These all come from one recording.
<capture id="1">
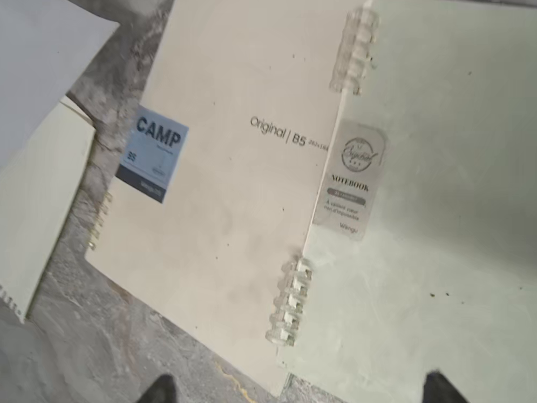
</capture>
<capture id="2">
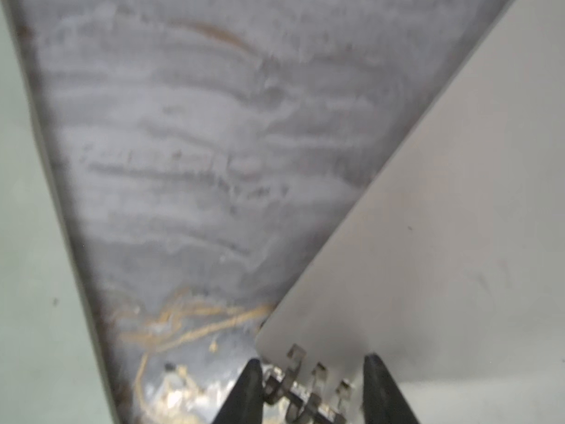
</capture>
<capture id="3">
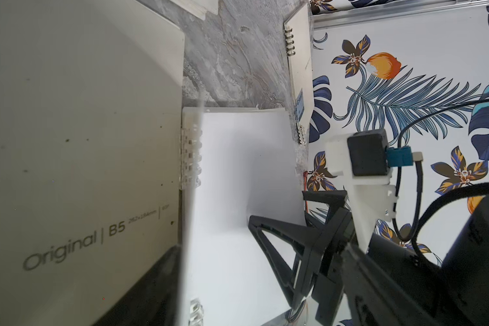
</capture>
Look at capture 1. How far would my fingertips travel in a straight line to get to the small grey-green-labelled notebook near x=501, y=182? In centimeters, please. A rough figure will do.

About 15 cm from the small grey-green-labelled notebook near x=501, y=182.

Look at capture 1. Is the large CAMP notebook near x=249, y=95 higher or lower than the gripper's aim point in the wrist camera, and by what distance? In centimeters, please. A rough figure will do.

3 cm up relative to the gripper axis.

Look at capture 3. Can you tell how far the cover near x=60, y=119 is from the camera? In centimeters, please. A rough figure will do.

Its depth is about 10 cm.

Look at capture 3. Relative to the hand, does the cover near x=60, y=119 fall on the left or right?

Hmm, left.

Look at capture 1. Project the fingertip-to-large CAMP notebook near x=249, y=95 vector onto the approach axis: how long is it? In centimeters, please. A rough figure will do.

Roughly 19 cm.

